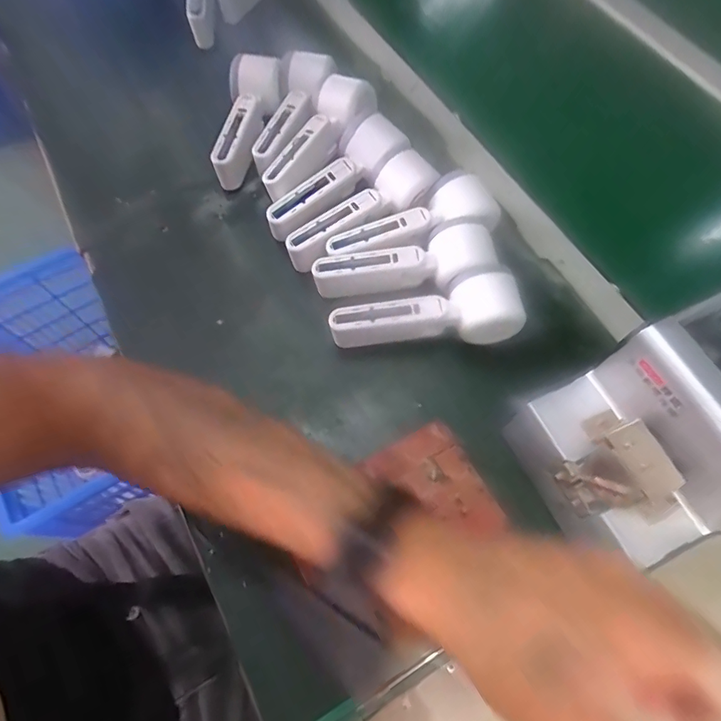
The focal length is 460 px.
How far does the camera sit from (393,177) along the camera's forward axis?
0.47m

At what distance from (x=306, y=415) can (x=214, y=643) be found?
237mm

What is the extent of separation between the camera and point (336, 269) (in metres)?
0.42

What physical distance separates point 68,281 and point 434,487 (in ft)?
2.58

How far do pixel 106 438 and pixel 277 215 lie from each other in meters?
0.27

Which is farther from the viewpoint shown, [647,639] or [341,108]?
[341,108]

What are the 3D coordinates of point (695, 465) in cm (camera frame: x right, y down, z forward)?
(20.8, 6.5, 28.7)

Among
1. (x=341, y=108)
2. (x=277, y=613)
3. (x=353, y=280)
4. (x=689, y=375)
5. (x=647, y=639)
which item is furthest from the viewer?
(x=341, y=108)

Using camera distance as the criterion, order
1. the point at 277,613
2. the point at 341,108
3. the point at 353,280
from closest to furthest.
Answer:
the point at 277,613 < the point at 353,280 < the point at 341,108

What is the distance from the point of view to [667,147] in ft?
2.14

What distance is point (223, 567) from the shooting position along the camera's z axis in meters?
0.35

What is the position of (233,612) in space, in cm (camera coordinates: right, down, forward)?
(-9.6, 19.0, 34.8)

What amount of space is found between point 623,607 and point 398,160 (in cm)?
40.4

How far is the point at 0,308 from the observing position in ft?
2.80

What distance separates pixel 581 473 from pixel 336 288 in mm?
254

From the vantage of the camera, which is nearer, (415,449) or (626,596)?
(626,596)

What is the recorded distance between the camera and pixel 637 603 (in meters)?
0.21

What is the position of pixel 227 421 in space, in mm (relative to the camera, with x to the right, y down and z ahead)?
(-77, 35, 266)

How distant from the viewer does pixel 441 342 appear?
0.41 metres

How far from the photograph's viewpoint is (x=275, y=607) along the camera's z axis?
1.088ft

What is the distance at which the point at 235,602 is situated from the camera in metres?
0.35

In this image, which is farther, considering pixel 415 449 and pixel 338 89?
pixel 338 89

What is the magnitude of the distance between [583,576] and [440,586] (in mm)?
67
